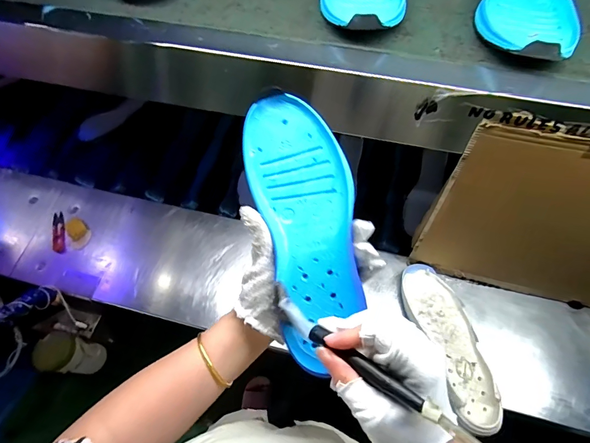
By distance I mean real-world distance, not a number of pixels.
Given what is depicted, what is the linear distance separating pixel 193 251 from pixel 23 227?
1.335 ft

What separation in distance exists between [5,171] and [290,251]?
905mm

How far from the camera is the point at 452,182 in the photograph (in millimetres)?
487

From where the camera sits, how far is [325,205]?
1.143 feet

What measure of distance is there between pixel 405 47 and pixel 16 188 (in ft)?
2.999

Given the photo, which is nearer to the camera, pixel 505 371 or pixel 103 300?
pixel 505 371

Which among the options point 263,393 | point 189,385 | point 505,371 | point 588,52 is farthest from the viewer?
point 263,393

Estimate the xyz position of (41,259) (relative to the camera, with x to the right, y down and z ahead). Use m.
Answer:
(-0.545, 0.081, 0.764)

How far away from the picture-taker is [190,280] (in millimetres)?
720

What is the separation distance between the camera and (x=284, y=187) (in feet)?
1.173

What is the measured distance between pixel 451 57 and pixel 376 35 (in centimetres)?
8.8

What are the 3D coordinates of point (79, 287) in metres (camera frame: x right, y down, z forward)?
(-0.444, 0.136, 0.735)

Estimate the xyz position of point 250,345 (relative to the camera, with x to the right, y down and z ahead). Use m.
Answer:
(-0.046, 0.128, 0.368)

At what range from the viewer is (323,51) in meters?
0.417

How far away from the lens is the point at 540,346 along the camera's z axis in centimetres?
65.6

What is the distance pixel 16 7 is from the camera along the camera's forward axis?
50.4 cm

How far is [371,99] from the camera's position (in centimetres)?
75.9

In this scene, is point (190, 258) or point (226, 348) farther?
point (190, 258)

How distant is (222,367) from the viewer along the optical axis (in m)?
0.352

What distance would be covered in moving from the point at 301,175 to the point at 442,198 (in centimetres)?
27.0

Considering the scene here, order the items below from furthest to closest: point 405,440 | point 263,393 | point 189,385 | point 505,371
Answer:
point 263,393
point 505,371
point 189,385
point 405,440

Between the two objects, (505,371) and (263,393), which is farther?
(263,393)

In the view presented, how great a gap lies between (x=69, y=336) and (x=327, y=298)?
0.655 metres
